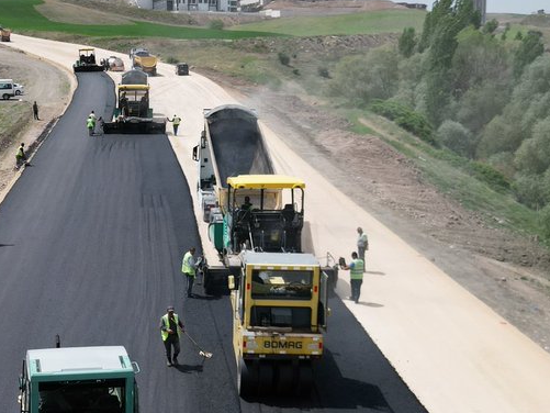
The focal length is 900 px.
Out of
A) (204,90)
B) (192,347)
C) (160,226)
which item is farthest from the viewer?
(204,90)

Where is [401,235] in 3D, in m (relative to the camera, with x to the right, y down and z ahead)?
(4.52, 1.07, 33.41)

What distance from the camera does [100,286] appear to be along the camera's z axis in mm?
24192

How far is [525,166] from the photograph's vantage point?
2217 inches

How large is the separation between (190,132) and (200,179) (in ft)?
54.2

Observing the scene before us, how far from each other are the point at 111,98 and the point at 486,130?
2827 cm

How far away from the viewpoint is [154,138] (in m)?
46.1

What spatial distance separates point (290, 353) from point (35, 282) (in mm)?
9528

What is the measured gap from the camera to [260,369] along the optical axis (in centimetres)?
1771

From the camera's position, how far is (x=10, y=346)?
19.8 m

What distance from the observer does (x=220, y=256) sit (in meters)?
26.2

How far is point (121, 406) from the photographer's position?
1262cm

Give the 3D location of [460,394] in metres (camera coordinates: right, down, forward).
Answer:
(3.86, 3.96, 19.38)

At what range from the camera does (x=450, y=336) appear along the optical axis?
23.2 meters

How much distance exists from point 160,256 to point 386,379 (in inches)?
378

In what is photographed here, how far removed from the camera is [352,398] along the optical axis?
60.5 ft

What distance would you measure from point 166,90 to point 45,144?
22.5m

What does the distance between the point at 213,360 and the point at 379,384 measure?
3.59m

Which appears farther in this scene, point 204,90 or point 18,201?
point 204,90

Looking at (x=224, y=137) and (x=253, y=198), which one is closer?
(x=253, y=198)

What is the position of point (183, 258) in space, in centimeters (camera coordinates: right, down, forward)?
(-267, 152, 2618)

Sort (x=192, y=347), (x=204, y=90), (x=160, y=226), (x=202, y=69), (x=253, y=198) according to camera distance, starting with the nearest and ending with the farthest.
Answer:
(x=192, y=347) < (x=253, y=198) < (x=160, y=226) < (x=204, y=90) < (x=202, y=69)
